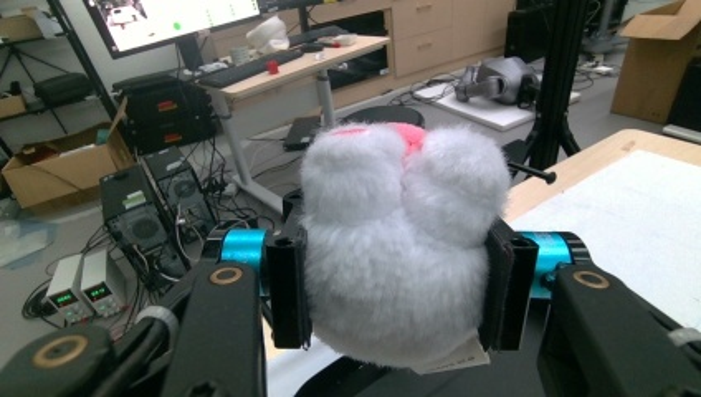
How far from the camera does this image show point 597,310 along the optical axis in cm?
6.2

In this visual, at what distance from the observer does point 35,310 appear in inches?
52.92

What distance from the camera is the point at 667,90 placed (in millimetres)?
1842

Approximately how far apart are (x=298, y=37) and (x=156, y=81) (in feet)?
3.517

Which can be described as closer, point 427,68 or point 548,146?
point 548,146

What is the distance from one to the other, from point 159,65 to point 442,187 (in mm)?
2891

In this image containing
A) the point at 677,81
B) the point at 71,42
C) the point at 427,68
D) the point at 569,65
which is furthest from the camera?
the point at 427,68

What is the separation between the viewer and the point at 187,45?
1.441 metres

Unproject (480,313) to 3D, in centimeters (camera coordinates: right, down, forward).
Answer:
(2.9, 2.6, 8.0)

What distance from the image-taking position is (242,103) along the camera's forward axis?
5.524ft

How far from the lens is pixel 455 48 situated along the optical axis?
2.973m

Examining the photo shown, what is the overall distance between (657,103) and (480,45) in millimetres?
1519

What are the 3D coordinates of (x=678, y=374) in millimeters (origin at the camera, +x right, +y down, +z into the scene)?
(45, 25, 49)

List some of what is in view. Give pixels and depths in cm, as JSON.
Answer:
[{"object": "plush toy", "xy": [400, 248], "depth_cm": 7.5}]

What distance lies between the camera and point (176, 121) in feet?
7.793

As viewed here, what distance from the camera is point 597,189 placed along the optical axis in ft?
1.680

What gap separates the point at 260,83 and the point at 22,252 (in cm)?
146.1

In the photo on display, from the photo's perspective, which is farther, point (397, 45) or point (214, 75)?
point (397, 45)
